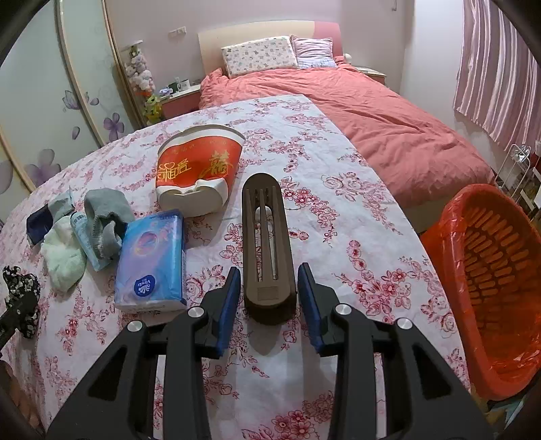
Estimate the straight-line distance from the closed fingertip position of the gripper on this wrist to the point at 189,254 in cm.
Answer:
6.4

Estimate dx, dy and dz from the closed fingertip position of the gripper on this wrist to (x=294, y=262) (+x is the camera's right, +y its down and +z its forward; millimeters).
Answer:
(14, -9, 5)

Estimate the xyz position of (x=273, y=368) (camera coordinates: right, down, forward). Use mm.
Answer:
(1, 81, 93)

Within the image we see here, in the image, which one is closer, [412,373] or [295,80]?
[412,373]

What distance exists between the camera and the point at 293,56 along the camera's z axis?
4.955 ft

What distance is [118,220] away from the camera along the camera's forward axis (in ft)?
0.457

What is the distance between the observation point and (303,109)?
29.1 centimetres

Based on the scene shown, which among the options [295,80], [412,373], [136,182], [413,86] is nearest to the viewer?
[412,373]

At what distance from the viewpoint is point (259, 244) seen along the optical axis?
13.0 centimetres

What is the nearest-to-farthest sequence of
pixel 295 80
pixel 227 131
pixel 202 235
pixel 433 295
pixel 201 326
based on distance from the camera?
pixel 201 326 < pixel 433 295 < pixel 202 235 < pixel 227 131 < pixel 295 80

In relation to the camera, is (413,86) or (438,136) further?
(413,86)

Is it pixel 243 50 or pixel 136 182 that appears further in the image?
pixel 243 50

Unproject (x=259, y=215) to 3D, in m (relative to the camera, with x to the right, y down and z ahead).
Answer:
(-0.008, -0.004, 0.147)

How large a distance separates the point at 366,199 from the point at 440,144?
0.905 metres

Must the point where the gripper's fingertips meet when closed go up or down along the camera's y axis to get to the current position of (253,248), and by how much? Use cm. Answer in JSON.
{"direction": "up", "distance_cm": 2.0}

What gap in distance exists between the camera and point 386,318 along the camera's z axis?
10.2cm

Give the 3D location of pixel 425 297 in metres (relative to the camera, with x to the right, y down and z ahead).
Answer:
(0.104, 0.051, 0.104)

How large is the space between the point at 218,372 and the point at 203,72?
231.3cm

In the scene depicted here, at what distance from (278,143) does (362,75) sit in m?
1.841

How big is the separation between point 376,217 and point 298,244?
0.067 meters

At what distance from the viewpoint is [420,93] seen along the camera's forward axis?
1.806 m

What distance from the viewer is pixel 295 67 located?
1557 millimetres

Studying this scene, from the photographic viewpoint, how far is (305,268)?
108mm

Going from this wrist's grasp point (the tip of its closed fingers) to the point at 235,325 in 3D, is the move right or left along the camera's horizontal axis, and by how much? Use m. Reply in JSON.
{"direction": "left", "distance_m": 0.022}

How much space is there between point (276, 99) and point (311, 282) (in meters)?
0.344

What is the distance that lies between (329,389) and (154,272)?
4.90 inches

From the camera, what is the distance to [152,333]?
6.4cm
